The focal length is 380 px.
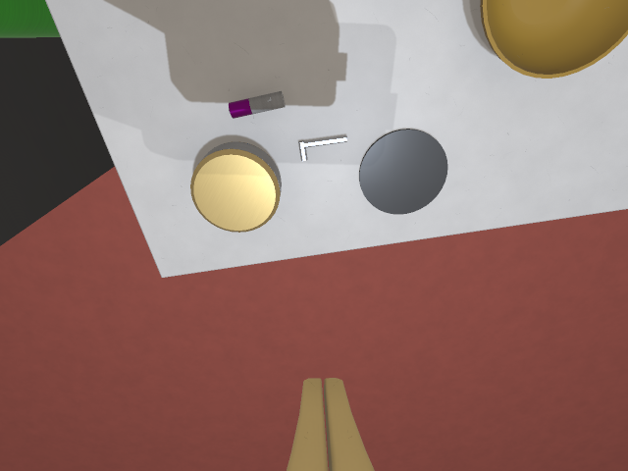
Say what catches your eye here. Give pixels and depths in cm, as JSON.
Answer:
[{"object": "hex key", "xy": [319, 143], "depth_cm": 36.6}, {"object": "battery", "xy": [256, 104], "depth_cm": 34.0}, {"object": "coaster", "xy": [403, 171], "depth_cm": 38.3}, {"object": "can", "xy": [236, 186], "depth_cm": 35.4}]

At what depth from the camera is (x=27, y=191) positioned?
71.8cm

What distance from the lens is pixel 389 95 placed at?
0.352m

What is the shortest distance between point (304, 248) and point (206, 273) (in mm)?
948

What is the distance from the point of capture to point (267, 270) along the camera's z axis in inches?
51.11

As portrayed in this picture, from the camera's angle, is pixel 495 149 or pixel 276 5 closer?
pixel 276 5

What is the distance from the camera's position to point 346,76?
0.344 metres

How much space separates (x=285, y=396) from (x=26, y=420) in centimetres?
112.6

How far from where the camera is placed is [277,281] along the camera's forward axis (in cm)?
132.0

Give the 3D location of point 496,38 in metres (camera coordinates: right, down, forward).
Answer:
(0.152, -0.164, 0.315)

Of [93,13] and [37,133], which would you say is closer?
[93,13]

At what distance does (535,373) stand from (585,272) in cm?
50.4

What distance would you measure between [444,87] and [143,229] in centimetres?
33.9

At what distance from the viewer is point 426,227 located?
1.374ft

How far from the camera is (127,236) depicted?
4.015 ft

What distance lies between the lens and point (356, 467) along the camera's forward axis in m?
0.097

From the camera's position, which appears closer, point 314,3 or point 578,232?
point 314,3

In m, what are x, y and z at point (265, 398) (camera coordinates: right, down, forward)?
(-0.206, 0.694, 1.602)
